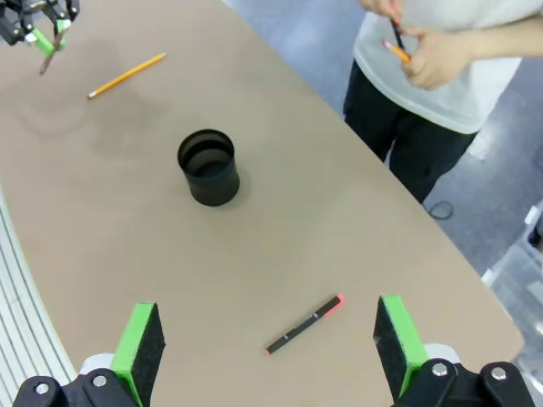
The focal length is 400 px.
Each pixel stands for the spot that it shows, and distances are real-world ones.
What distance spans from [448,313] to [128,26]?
0.855 m

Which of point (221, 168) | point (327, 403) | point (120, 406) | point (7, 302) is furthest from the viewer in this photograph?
point (7, 302)

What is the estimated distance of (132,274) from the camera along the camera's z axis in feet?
1.942

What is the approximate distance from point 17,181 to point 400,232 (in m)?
0.689

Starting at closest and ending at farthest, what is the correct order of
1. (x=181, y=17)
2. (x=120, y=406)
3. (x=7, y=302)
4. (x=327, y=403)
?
(x=120, y=406)
(x=327, y=403)
(x=7, y=302)
(x=181, y=17)

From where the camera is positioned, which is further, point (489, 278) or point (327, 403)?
point (489, 278)

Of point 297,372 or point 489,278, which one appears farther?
point 489,278

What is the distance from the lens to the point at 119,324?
1.844ft

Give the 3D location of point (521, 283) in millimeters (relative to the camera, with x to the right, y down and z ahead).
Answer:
(1016, 328, 1406)

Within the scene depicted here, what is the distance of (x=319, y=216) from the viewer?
62.8cm

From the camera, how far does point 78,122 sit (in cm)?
70.6

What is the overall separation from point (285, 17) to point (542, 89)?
155.9 cm

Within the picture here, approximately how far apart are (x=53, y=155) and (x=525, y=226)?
1.827m

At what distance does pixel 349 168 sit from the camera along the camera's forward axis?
662 mm

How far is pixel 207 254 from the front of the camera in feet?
1.987

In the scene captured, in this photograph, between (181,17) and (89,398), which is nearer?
(89,398)

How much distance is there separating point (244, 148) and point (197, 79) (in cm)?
18.5

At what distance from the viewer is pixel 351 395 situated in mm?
521

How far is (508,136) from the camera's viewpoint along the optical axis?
5.853 ft

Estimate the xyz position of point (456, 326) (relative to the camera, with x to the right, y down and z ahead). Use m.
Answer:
(0.284, 0.189, 0.555)

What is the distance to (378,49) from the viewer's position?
74.1 centimetres

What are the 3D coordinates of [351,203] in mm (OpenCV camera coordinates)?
(127, 0, 637)

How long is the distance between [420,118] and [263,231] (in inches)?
17.64
